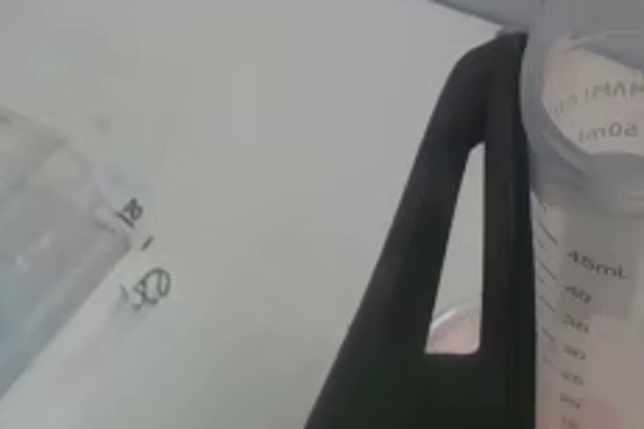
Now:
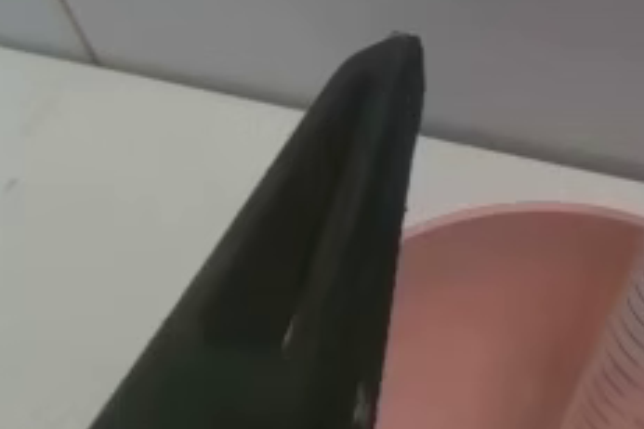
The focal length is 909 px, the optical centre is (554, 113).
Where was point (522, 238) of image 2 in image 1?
out of view
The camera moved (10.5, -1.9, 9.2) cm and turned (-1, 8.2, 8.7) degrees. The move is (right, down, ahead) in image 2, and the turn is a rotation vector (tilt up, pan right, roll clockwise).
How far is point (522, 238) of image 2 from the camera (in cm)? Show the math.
Match in image 1: out of view, so can't triangulate
Estimated depth ~ 23.6 cm
